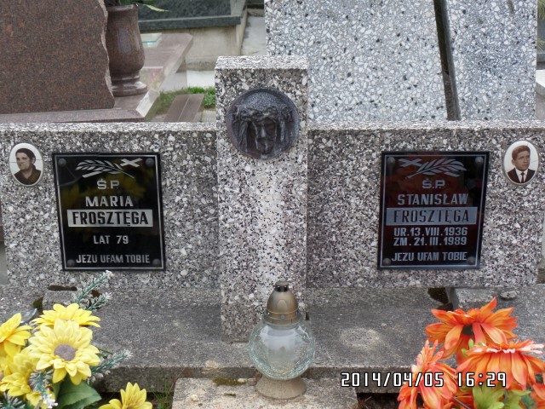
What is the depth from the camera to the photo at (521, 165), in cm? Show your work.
Edges: (521, 140), (521, 185)
Real size across the view ≈ 10.2 cm
Size in the image = 185 − 140 = 45 px
Focal length ≈ 1010 px
Depth = focal length × real size ÷ size in the image = 1010 × 10.2 ÷ 45 = 228.9 cm
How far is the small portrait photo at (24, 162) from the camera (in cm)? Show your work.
Edges: (26, 143), (26, 186)
Real size across the view ≈ 9.9 cm
Size in the image = 186 − 143 = 43 px
Depth = focal length × real size ÷ size in the image = 1010 × 9.9 ÷ 43 = 232.5 cm
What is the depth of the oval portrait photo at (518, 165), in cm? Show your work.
Edges: (521, 140), (521, 185)
Real size across the view ≈ 10.2 cm
Size in the image = 185 − 140 = 45 px
Depth = focal length × real size ÷ size in the image = 1010 × 10.2 ÷ 45 = 228.9 cm
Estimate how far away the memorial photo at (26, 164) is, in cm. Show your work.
Edges: (26, 143), (26, 186)
Real size across the view ≈ 9.9 cm
Size in the image = 186 − 143 = 43 px
Depth = focal length × real size ÷ size in the image = 1010 × 9.9 ÷ 43 = 232.5 cm
